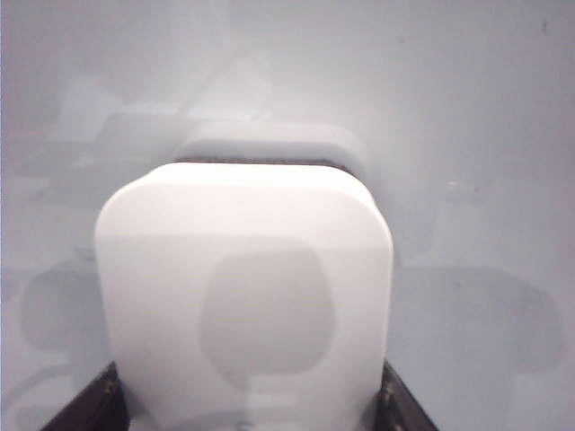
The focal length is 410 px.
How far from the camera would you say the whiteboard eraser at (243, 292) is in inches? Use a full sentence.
The distance between the lens and the whiteboard eraser at (243, 292) is 3.0 inches.
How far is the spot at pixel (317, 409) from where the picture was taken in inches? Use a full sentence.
Seen from the camera, the spot at pixel (317, 409) lies at a depth of 3.5 inches.
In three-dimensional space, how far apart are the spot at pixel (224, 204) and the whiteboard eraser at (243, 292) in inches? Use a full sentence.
The distance separating the spot at pixel (224, 204) and the whiteboard eraser at (243, 292) is roughly 0.7 inches.
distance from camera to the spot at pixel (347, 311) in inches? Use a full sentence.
Along the camera's viewing axis, the spot at pixel (347, 311) is 3.1 inches out.
